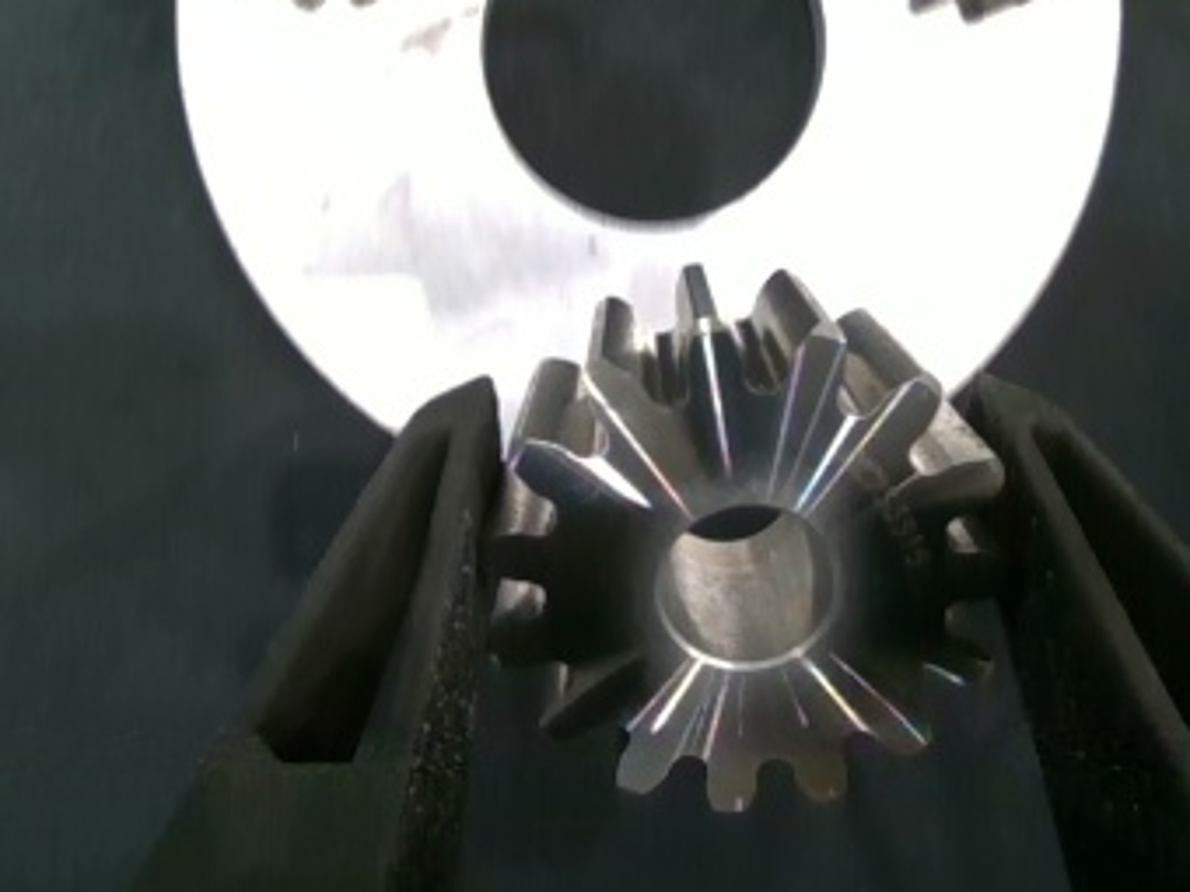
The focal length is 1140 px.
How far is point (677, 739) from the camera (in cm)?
10.7
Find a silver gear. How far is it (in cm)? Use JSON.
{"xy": [736, 554], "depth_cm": 11.2}
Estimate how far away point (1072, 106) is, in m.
0.172
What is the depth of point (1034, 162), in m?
0.173
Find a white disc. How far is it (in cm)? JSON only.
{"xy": [435, 271], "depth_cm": 17.3}
